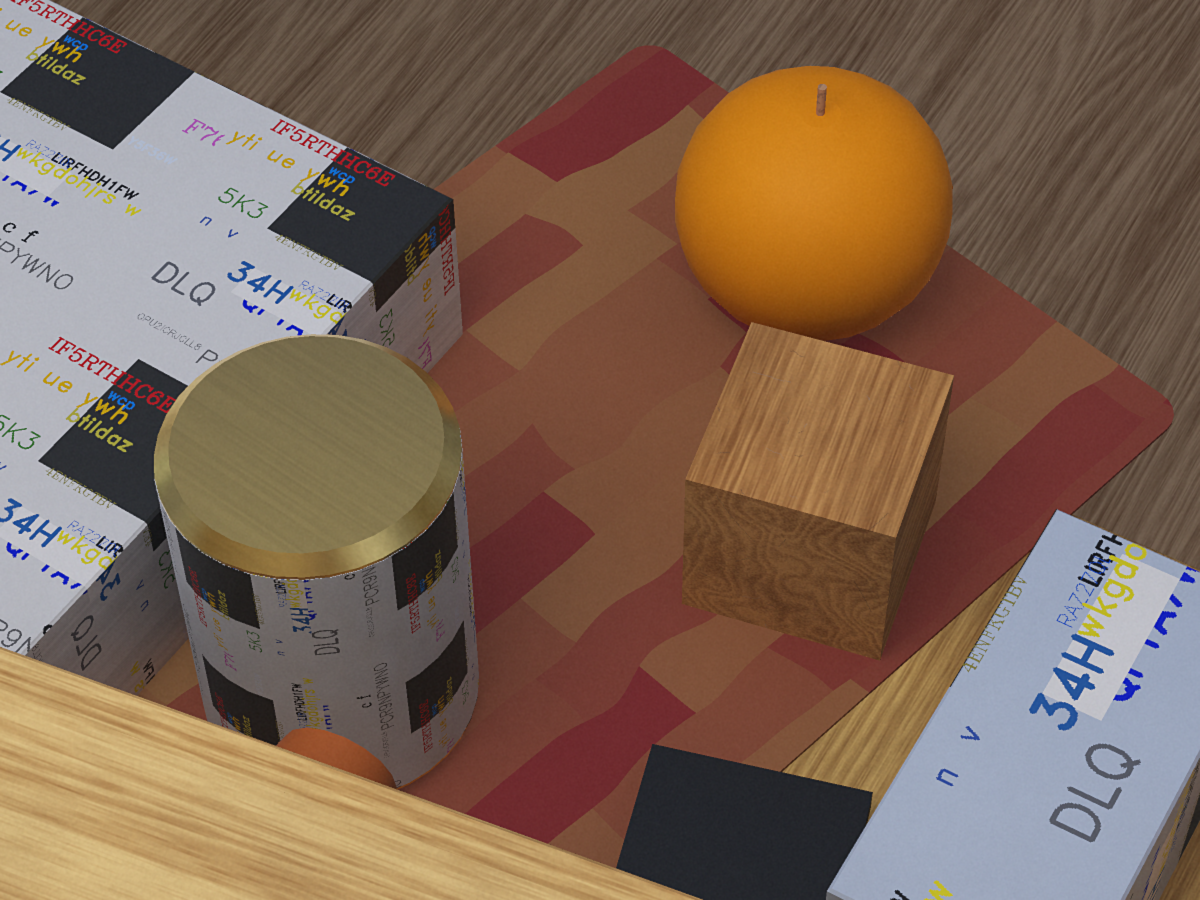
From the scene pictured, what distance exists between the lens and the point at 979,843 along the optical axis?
645 mm

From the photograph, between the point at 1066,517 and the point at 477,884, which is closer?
the point at 477,884

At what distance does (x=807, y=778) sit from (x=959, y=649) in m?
0.065

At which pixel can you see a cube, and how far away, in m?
[814, 489], 0.731 m

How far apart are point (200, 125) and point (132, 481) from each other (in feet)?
0.421

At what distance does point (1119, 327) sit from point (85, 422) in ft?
3.629

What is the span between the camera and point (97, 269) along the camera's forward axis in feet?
2.541

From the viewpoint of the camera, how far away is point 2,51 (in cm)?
82.7

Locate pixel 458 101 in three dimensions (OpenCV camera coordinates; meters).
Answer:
(-0.094, -0.231, 1.870)

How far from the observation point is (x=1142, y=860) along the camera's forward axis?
25.28 inches

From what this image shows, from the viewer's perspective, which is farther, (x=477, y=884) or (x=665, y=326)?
(x=665, y=326)

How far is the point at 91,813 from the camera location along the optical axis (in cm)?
46.0

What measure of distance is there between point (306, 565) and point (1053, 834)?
18.3 cm

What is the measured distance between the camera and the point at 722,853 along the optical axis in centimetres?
72.1

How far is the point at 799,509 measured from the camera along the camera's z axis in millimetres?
727

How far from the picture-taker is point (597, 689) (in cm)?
76.1

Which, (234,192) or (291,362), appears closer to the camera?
(291,362)

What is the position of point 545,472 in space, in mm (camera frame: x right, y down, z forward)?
(-16, 6, 806)
